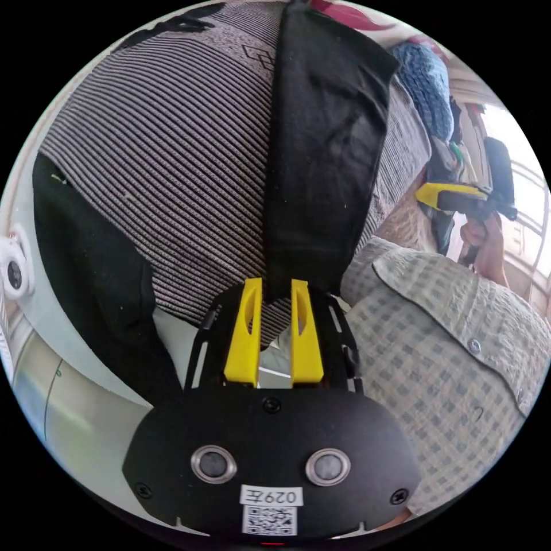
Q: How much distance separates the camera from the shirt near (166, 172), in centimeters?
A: 10.2 centimeters.
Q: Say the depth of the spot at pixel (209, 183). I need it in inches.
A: 4.8 inches.
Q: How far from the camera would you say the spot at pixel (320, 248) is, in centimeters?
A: 19.3 centimeters.
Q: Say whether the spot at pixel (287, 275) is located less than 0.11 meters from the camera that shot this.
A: No.
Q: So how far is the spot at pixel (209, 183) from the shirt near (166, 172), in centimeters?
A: 4.2 centimeters.
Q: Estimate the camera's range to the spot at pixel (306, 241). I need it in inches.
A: 7.1 inches.
